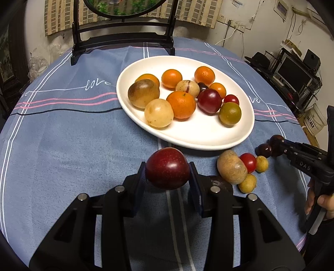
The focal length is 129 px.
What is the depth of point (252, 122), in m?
0.182
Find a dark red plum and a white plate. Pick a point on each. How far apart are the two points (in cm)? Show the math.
Dark red plum: pixel (168, 168), depth ≈ 9.5 cm
White plate: pixel (209, 138), depth ≈ 18.2 cm
Difference across the image ≈ 6.4 cm
Depth difference = 18.2 - 9.5 = 8.7 cm
Straight-line distance = √(difference across the image² + depth difference²) = √(6.4² + 8.7²) = 10.8 cm
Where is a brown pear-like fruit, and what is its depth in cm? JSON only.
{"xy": [231, 167], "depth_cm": 12.6}
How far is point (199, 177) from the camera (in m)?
0.092
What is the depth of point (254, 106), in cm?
26.5
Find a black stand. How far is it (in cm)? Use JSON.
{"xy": [123, 40], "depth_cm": 34.5}
